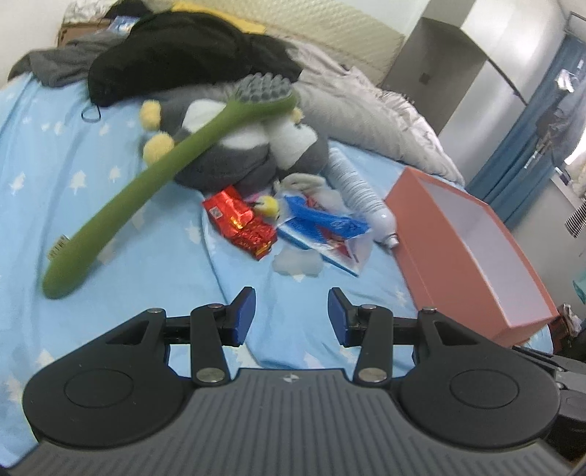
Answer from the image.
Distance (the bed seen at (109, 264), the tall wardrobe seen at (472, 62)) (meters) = 2.31
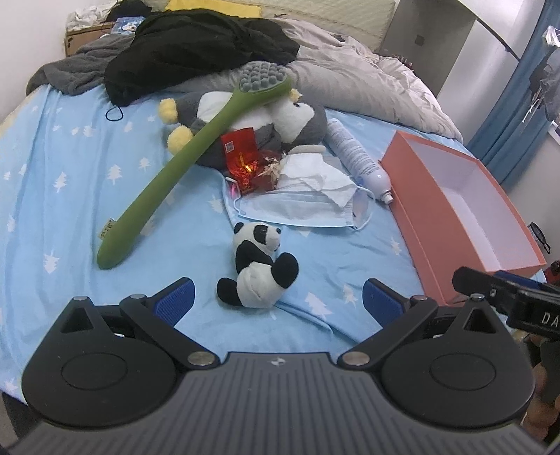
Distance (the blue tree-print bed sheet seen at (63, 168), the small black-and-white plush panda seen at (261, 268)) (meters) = 0.41
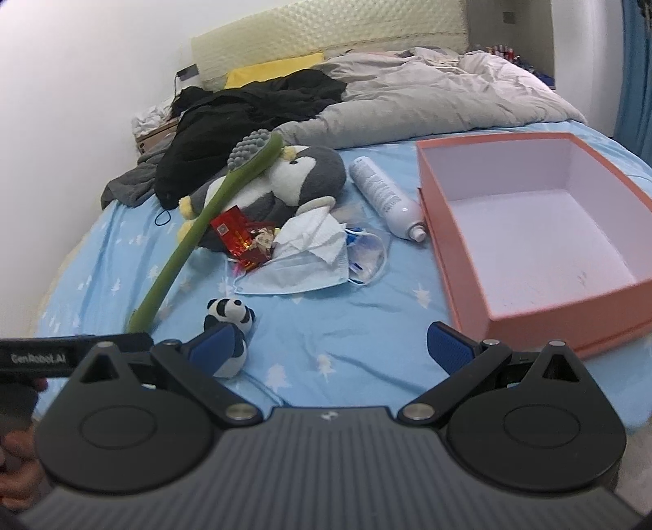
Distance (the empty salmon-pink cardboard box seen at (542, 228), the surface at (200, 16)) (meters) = 2.29
